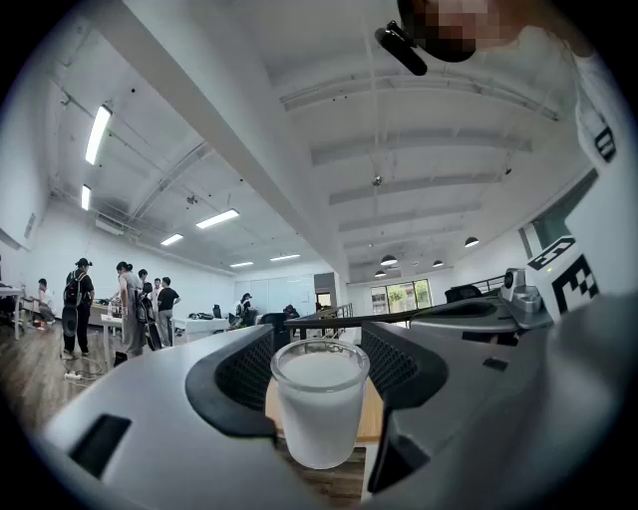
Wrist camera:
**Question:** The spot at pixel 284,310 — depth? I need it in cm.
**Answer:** 579.4 cm

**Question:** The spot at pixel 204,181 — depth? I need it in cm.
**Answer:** 265.1 cm

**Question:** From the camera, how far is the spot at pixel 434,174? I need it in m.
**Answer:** 2.849 m

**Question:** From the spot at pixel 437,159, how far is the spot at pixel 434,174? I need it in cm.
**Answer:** 41.3 cm

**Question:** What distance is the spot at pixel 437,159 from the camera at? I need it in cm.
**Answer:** 251.2 cm

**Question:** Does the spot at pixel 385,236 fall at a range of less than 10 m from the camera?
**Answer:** Yes

